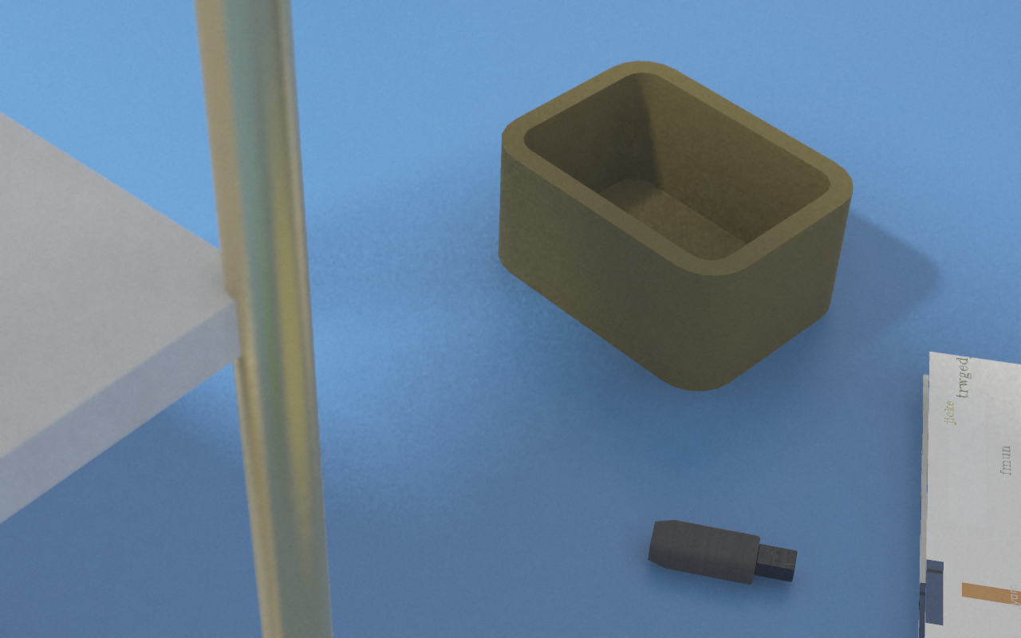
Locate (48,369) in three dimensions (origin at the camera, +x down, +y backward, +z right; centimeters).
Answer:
(0.8, -28.4, -7.4)

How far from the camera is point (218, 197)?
28.4 centimetres

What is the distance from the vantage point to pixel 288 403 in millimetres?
312

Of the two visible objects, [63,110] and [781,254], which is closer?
[781,254]

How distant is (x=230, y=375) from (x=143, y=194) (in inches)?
4.32

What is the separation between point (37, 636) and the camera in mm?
537

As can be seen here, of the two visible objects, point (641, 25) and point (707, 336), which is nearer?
point (707, 336)

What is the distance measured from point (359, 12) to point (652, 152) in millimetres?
175

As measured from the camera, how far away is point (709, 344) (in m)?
0.61

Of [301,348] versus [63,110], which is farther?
[63,110]

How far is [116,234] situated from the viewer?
30.9 cm

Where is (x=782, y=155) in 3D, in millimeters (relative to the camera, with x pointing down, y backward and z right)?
(-59, -641, 98)

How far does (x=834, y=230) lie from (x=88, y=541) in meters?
0.27

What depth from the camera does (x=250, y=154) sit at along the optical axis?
0.28 metres

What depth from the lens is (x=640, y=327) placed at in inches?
24.43

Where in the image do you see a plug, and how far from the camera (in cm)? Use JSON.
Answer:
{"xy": [718, 553], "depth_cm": 55.3}

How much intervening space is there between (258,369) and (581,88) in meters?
0.38

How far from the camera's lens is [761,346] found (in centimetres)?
62.9
